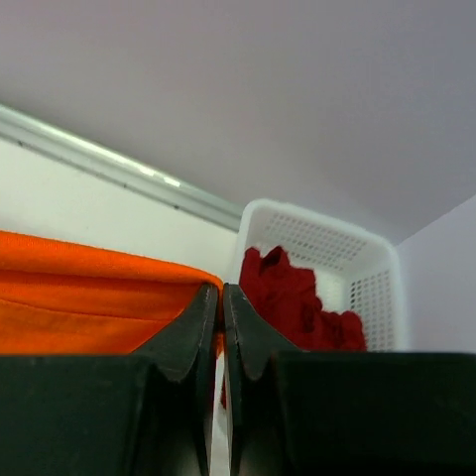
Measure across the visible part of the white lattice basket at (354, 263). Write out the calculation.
Physical size: about 27.7 cm
Edges: (240, 227), (404, 307)
Size in the image = sqrt((404 - 240)^2 + (307 - 227)^2) = 182 px
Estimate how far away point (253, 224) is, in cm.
61.2
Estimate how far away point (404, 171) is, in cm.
52.7
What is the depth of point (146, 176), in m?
0.688
